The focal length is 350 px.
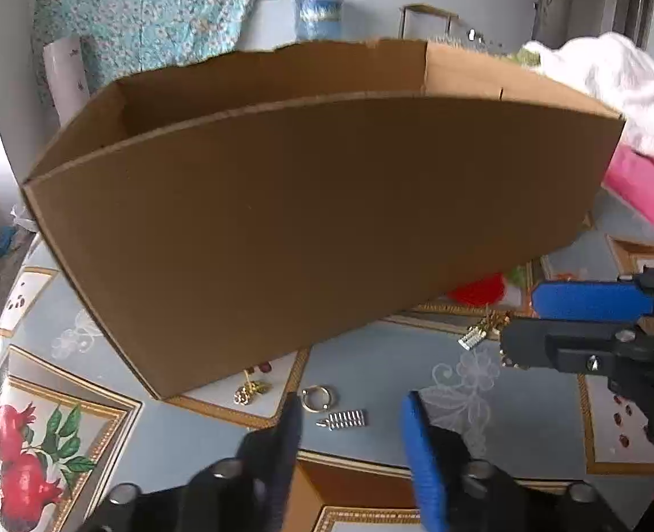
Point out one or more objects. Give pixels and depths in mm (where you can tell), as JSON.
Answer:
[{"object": "silver charm", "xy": [476, 335], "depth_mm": 163}, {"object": "silver coil clip", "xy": [345, 421], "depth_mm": 132}, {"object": "gold hoop", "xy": [316, 398]}, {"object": "large open cardboard box", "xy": [313, 232], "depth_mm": 118}]

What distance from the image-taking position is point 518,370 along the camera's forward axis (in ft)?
0.481

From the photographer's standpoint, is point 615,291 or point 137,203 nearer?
point 137,203

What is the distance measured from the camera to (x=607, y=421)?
0.119 metres

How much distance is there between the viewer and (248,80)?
0.860 feet

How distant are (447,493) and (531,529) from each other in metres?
0.023

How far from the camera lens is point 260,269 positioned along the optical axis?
0.387 feet

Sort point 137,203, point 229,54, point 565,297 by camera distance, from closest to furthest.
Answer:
point 137,203 < point 565,297 < point 229,54

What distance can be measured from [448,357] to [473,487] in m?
0.094

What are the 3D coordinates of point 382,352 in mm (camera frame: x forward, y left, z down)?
(158, -26, 40)

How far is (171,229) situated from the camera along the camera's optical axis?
9.3cm

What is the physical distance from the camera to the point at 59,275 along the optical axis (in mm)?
208

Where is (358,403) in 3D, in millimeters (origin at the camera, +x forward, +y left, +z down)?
(138, -13, 57)

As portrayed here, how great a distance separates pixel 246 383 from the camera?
0.480 feet

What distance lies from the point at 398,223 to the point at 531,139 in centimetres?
7.4

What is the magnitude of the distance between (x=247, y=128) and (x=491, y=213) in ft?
0.390

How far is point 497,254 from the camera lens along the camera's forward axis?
18.0 cm

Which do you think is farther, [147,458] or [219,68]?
[219,68]
